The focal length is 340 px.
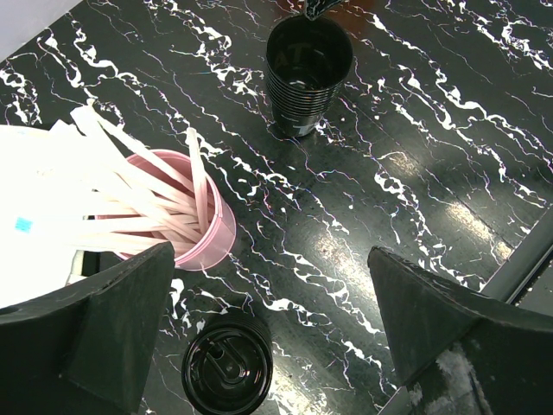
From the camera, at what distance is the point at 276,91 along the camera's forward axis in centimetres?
35.6

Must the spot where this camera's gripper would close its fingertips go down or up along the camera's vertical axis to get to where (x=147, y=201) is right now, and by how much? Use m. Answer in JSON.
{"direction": "up", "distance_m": 0.028}

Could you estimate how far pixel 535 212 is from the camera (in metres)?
0.457

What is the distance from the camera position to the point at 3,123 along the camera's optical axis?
1.536 ft

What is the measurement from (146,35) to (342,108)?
1.021 feet

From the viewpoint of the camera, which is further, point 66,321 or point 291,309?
point 291,309

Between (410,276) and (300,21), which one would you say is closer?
(410,276)

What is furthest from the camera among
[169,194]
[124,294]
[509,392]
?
[169,194]

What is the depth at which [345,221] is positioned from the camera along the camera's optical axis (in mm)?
449

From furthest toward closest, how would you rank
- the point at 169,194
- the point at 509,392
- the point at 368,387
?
the point at 368,387 → the point at 169,194 → the point at 509,392

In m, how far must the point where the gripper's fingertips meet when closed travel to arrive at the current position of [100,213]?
0.206

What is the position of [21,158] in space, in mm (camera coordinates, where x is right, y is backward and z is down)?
(-322, -417, -65)

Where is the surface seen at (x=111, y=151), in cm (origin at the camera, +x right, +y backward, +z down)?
(-13.1, -26.5, -4.7)

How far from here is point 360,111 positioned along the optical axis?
1.575 feet

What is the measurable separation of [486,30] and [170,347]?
0.642m

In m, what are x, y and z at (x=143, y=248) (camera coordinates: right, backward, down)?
(-0.121, -0.301, 0.034)

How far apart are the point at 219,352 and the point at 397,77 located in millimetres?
440

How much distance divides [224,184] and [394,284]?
1.178 feet

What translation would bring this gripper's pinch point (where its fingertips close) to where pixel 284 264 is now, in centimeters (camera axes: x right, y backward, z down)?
(1.1, -28.8, 5.1)

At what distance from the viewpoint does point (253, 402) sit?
1.055ft

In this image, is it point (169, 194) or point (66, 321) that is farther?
point (169, 194)

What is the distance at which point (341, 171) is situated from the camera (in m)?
0.463

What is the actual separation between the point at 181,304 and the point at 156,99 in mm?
287

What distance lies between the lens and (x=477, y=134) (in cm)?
47.7

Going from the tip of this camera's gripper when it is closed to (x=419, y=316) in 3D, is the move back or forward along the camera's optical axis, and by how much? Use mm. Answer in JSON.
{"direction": "back", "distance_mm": 48}

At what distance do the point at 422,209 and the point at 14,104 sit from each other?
23.22 inches

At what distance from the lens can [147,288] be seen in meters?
0.117
